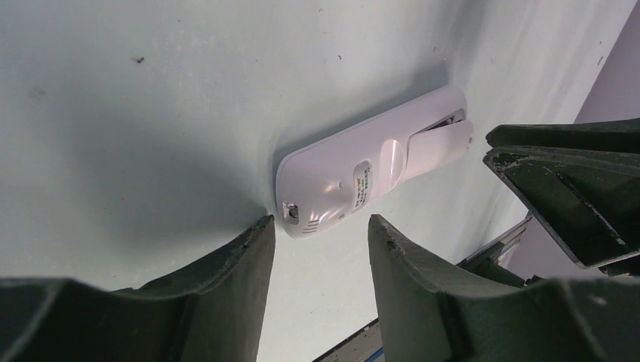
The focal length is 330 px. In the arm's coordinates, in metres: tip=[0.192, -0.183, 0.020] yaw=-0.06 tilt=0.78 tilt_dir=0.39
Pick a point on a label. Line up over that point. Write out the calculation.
Label: at (363, 176)
Where the gripper would land: (318, 222)
Gap right in the image ≈ 0.023 m
Gap up in the image ≈ 0.017 m
Image right, in the arm's axes = (cos(yaw), sin(yaw)) = (cos(-0.06), sin(-0.06)) = (0.998, -0.060)
Image up, in the arm's axes = (-sin(yaw), cos(yaw)) = (0.060, 0.998)
Move = gap right × image right + gap up × image up = 0.023 × (0.998, -0.060) + 0.017 × (0.060, 0.998) = (0.024, 0.016) m
New position = tip + move = (0.192, -0.183) + (0.024, 0.016) = (0.216, -0.167) m
Length of the move = √(0.024² + 0.016²) = 0.029 m
Lined up already (within 0.02 m)? 0.029 ≥ 0.02, so no
